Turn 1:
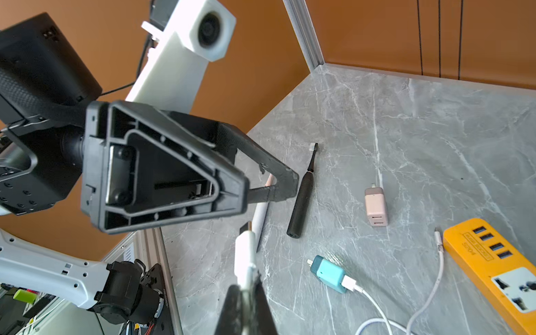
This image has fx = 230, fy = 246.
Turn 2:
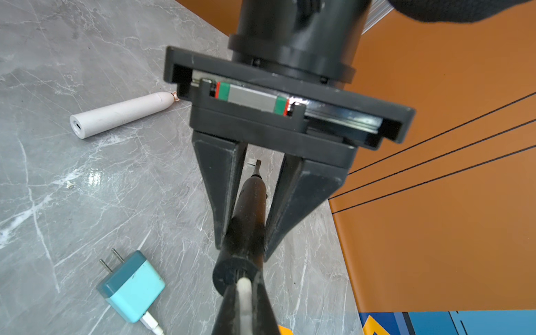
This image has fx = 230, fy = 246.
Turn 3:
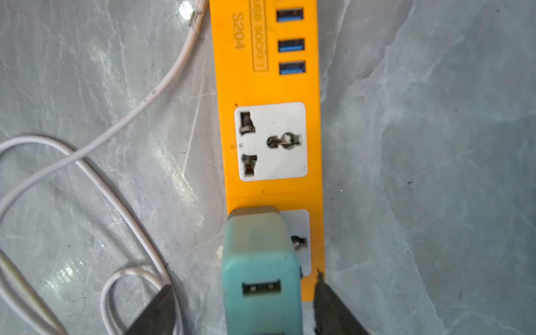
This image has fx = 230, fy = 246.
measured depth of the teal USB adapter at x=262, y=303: 8 centimeters.
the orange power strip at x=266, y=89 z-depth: 11 centimeters.
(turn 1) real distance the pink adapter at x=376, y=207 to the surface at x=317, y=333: 20 centimeters.
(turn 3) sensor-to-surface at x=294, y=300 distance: 8 centimeters.
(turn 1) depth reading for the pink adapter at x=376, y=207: 37 centimeters.
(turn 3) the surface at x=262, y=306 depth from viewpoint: 8 centimeters.
